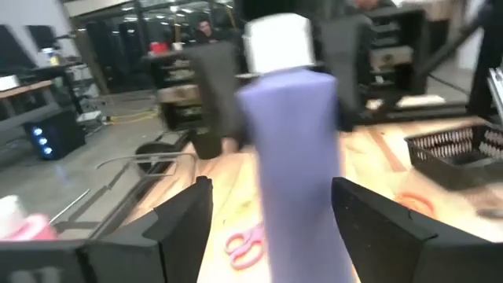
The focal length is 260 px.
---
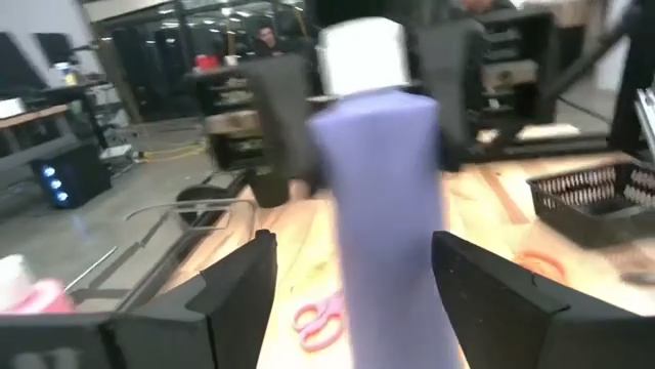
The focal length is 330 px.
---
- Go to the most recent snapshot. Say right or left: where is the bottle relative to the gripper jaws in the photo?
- Left
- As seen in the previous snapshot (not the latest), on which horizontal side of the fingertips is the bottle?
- Left
